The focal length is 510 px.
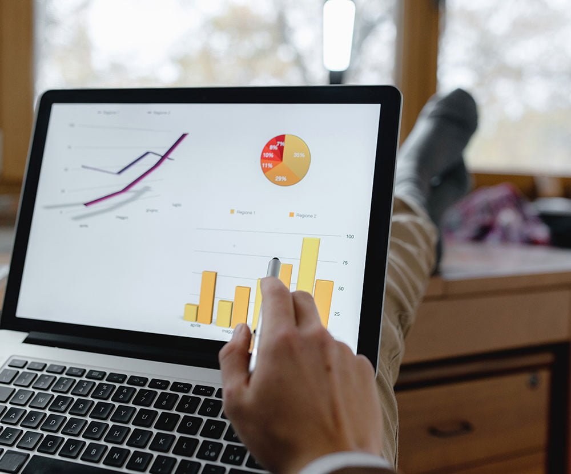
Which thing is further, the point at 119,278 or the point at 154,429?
the point at 119,278

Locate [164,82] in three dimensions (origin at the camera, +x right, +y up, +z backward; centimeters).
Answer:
(-31, 39, -128)

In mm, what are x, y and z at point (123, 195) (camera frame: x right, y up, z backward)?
(-154, 39, -480)

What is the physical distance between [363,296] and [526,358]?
768 mm

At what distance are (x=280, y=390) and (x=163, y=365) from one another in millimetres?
178

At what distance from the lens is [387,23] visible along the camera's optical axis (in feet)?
4.99

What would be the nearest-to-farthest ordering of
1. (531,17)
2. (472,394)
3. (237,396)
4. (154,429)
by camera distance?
(237,396) → (154,429) → (472,394) → (531,17)

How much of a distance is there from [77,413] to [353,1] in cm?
68

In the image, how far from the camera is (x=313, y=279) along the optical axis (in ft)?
1.38

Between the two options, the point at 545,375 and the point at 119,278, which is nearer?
the point at 119,278

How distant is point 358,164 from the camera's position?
43 cm

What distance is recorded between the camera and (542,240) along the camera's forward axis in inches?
53.1

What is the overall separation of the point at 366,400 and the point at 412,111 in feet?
4.54

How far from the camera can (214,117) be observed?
48 cm

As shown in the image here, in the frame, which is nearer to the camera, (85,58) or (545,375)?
(545,375)

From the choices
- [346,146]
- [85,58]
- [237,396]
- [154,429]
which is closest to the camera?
[237,396]

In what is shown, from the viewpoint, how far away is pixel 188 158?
47 cm

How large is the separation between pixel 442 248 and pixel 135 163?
62 centimetres

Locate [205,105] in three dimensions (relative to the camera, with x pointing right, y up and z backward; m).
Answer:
(-0.08, 0.12, -0.48)

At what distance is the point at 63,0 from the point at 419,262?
3.44 feet

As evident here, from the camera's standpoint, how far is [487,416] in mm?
968

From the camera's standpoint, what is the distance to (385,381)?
1.47ft

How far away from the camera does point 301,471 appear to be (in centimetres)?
26
